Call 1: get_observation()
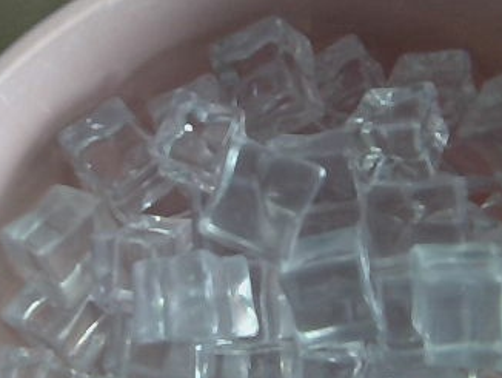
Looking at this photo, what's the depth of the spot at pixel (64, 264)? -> The camera is 18.3 centimeters from the spot at pixel (64, 264).
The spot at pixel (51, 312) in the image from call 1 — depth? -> It's roughly 19.1 centimeters from the lens.
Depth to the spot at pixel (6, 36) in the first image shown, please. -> It's about 22.2 centimeters away.
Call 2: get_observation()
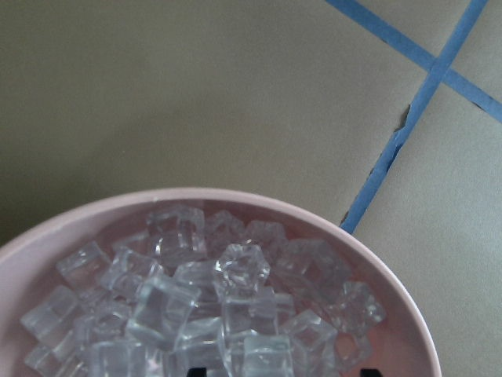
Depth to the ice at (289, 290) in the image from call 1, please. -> That's 17.7 centimeters.
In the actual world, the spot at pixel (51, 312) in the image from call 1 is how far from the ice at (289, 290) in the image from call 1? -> Looks like 6.6 centimeters.
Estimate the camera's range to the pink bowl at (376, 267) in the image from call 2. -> 13.2 centimeters.
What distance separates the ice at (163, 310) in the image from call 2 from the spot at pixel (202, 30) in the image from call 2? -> My estimate is 15.2 centimeters.
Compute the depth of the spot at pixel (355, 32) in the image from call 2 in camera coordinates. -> It's about 22.0 centimeters away.
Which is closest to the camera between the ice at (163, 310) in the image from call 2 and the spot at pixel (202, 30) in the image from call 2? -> The ice at (163, 310) in the image from call 2 is closer.
